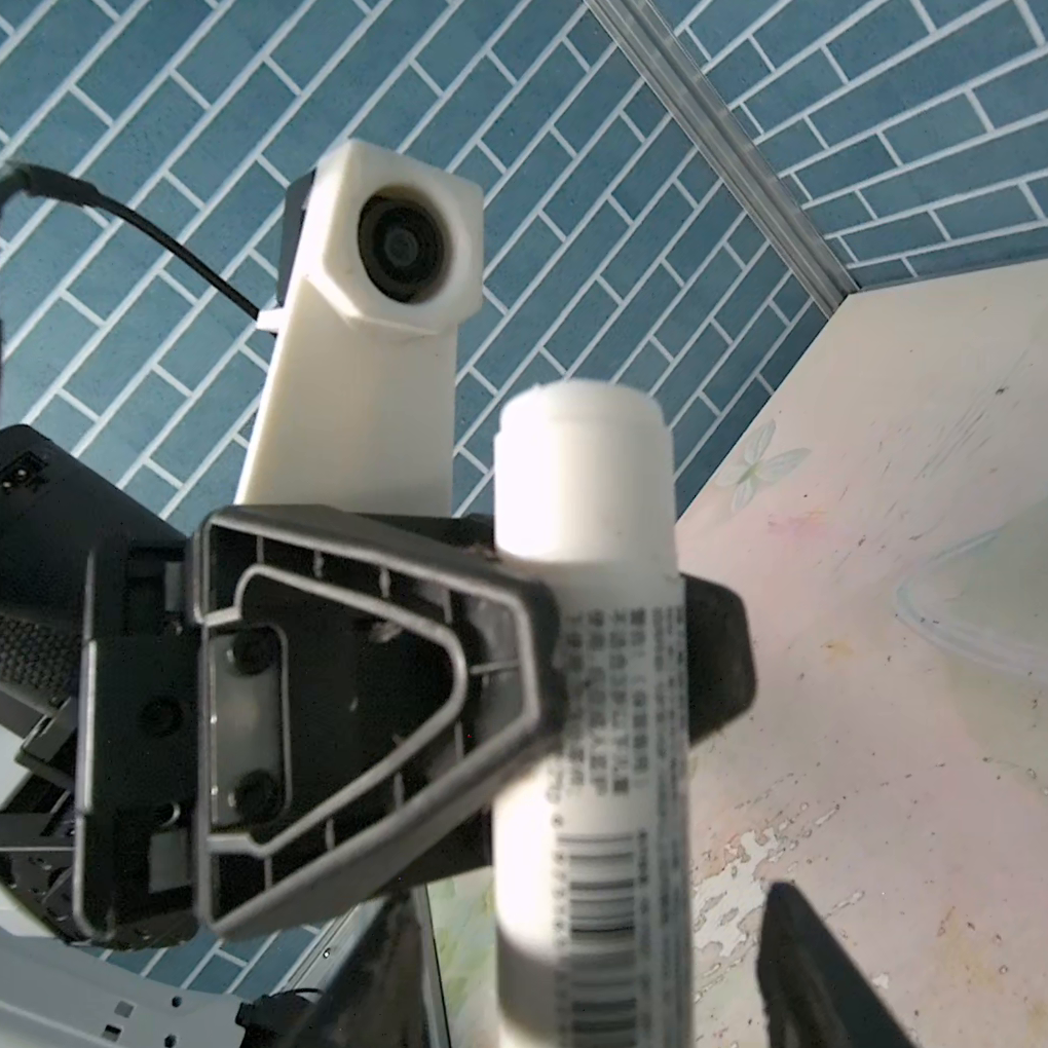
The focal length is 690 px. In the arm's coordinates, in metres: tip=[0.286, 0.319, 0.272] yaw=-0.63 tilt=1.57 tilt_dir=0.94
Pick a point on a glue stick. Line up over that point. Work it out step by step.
Glue stick: at (587, 734)
Where the gripper would land: (573, 922)
Error right in the image ≈ 0.024 m
Error up in the image ≈ -0.002 m
Image right, in the arm's axes = (cos(yaw), sin(yaw)) = (cos(-0.63), sin(-0.63)) = (0.808, -0.589)
Image up, in the arm's axes = (-sin(yaw), cos(yaw)) = (0.589, 0.808)
Move = error right × image right + error up × image up = 0.024 × (0.808, -0.589) + (-0.002) × (0.589, 0.808) = (0.018, -0.016) m
New position = tip + move = (0.286, 0.319) + (0.018, -0.016) = (0.304, 0.303) m
Length of the move = √(0.018² + (-0.016)²) = 0.024 m
Already lined up (within 0.02 m)? 0.024 ≥ 0.02, so no
